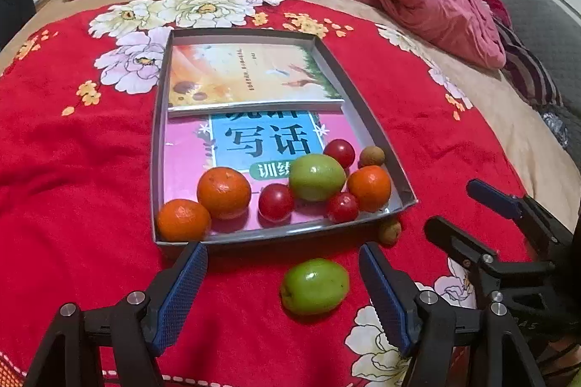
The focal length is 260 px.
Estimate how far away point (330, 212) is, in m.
0.207
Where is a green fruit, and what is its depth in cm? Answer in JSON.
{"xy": [315, 286], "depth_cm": 16.8}
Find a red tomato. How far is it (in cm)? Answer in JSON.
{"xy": [275, 201], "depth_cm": 19.6}
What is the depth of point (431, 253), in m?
0.225
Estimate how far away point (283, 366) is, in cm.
15.4
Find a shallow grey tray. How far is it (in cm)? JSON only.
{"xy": [368, 131], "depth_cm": 28.2}
